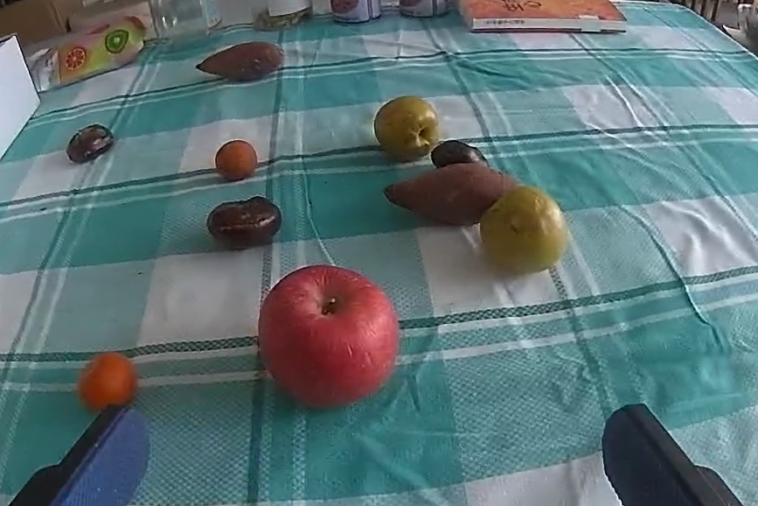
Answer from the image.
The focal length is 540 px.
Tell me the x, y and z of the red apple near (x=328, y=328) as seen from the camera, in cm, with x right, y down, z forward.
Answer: (-2.0, 3.3, 23.4)
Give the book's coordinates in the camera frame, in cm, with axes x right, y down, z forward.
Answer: (14.3, -31.3, 60.6)
